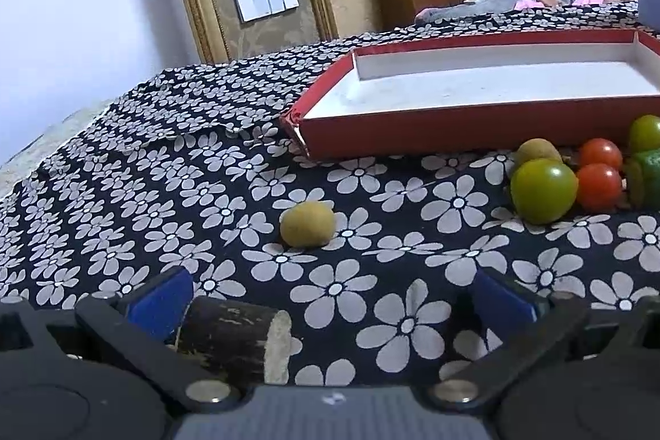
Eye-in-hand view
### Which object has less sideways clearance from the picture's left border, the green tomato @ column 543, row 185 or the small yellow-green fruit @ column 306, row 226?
the small yellow-green fruit

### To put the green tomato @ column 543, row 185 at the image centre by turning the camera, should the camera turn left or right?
right

